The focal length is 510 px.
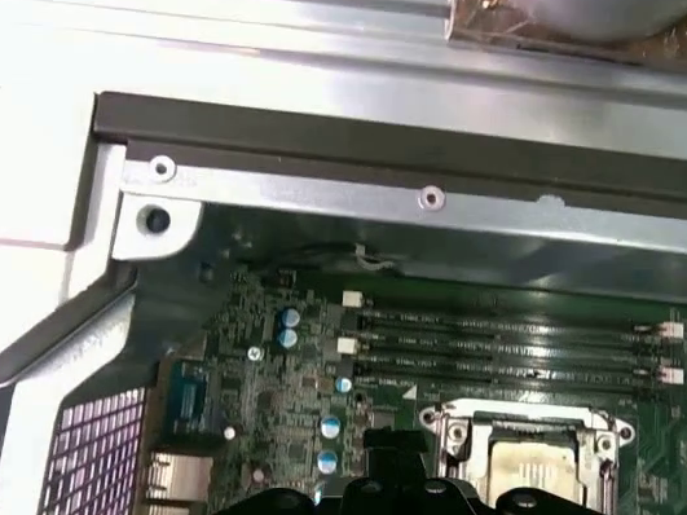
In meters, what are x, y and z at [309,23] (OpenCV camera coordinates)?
(-0.019, -0.131, 0.286)

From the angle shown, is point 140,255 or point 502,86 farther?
point 502,86

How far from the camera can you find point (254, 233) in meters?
0.175

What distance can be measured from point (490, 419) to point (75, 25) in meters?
0.291

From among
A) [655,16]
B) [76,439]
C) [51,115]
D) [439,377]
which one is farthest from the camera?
[655,16]

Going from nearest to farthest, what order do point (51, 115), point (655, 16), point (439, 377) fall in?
1. point (51, 115)
2. point (439, 377)
3. point (655, 16)

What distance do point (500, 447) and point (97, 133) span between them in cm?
20.7

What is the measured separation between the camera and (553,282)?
226 mm

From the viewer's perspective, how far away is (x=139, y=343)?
0.135 metres

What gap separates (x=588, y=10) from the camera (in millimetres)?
263

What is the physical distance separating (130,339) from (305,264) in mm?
125

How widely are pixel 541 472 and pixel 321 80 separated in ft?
0.744

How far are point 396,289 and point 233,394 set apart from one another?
9.0 cm

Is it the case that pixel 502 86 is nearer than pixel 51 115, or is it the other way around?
pixel 51 115

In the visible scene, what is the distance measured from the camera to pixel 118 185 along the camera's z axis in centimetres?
9.5

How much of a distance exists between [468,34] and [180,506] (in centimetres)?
27.4

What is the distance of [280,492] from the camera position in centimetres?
11.4

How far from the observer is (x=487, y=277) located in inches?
9.45

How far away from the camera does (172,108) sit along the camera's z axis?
0.097 metres

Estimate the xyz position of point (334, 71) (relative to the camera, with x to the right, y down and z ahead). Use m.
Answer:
(-0.005, -0.103, 0.284)

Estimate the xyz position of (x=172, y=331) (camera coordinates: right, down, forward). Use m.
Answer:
(-0.051, 0.022, 0.155)

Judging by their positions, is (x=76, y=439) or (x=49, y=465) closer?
(x=49, y=465)

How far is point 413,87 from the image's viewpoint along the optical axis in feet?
0.939
